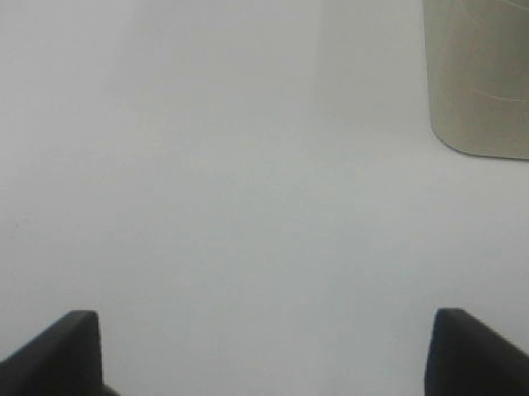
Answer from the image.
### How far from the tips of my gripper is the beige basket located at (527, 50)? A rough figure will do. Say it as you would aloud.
Twenty-six centimetres

